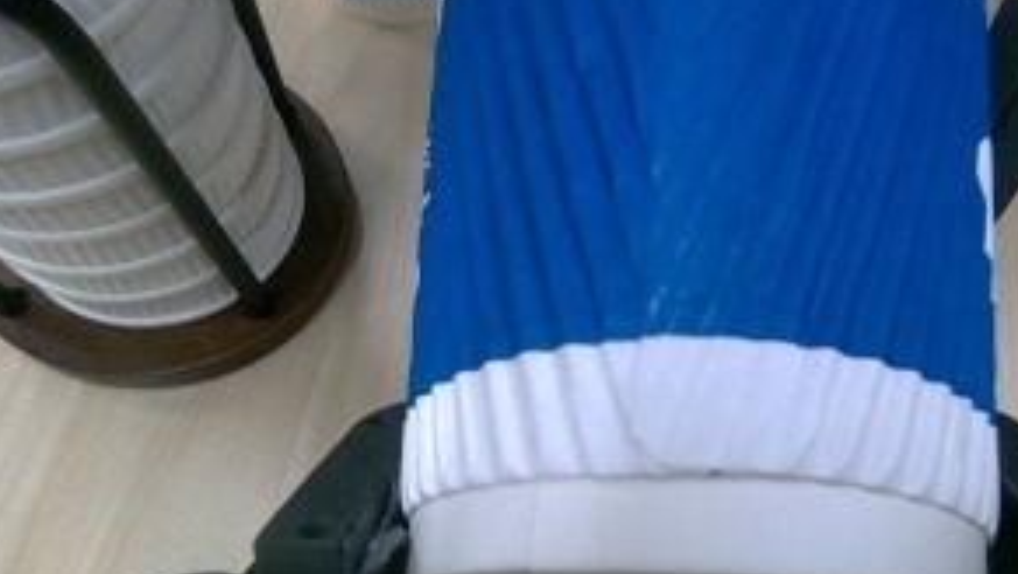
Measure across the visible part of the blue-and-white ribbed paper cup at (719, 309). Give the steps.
Physical size ≈ 5.2 cm
Opposite edges: (418, 309), (991, 309)
Size in the image = 991 - 418 = 573 px
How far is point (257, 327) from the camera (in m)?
0.209
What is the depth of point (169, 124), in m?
0.150
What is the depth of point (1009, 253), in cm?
27.0
